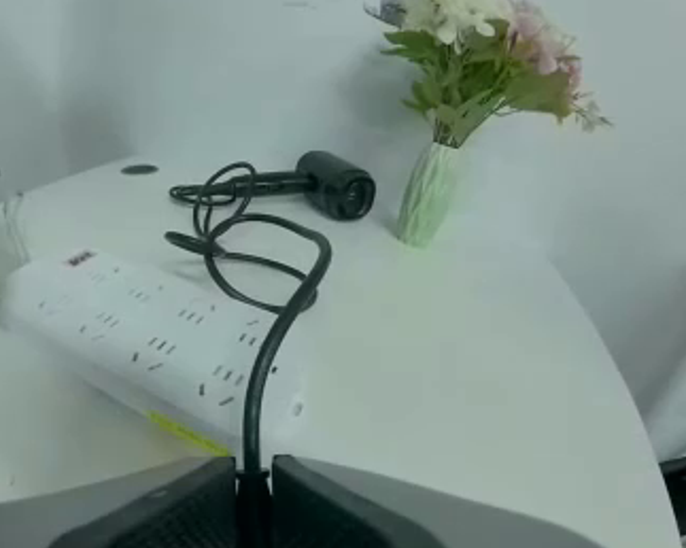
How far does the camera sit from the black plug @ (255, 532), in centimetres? Roughly 9.0 cm from the viewpoint.
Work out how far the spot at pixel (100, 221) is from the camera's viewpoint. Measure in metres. Its depth is about 0.311 m.
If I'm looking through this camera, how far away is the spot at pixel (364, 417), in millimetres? 188 mm from the camera.
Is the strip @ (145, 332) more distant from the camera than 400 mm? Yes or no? No.
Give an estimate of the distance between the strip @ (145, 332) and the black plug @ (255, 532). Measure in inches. 4.9 in or so.
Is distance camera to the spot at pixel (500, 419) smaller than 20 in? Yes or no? Yes.
